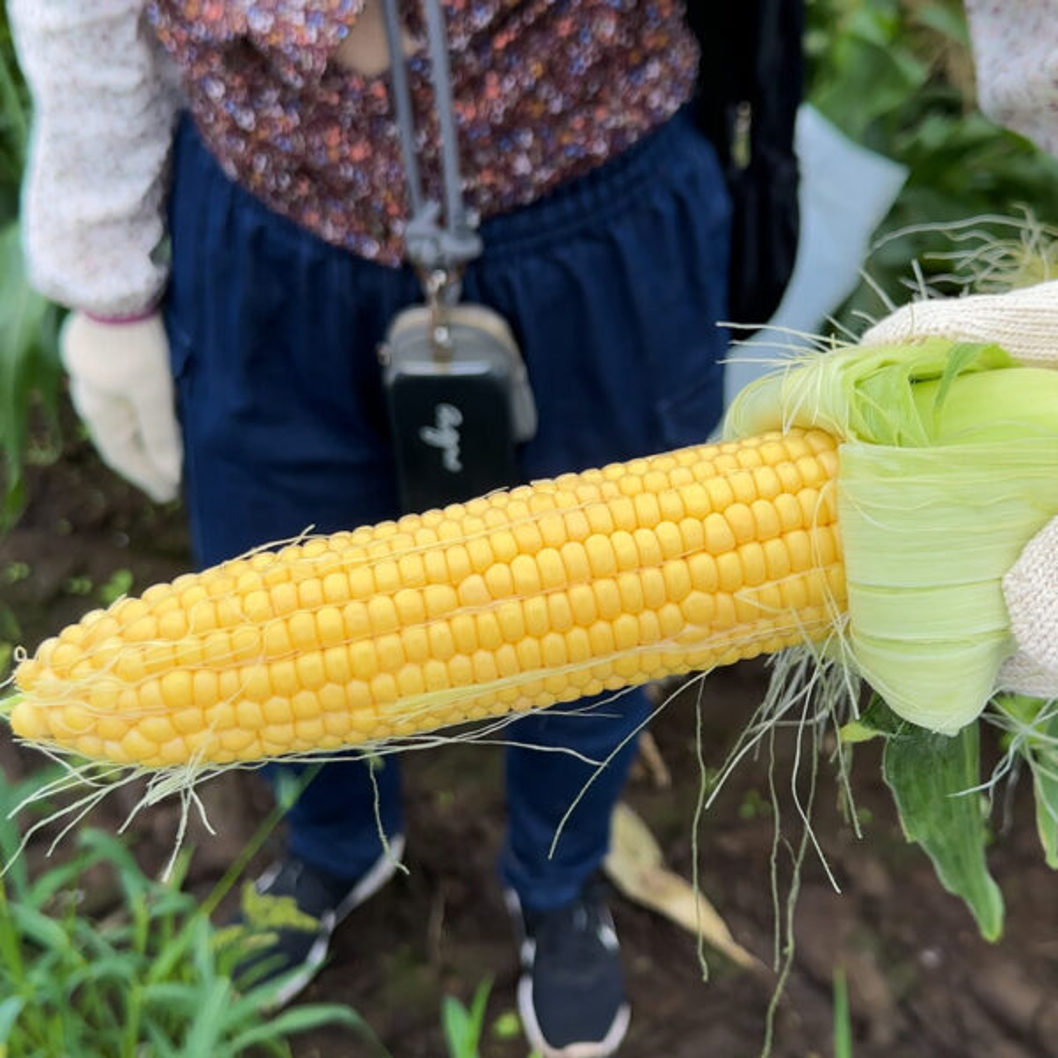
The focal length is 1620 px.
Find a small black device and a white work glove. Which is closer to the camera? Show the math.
Small black device: at (454, 402), depth ≈ 107.2 cm
White work glove: at (126, 397), depth ≈ 119.1 cm
Depths: 107.2 < 119.1
Answer: small black device
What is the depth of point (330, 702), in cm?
91.1
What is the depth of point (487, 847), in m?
1.672
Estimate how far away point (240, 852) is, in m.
1.658
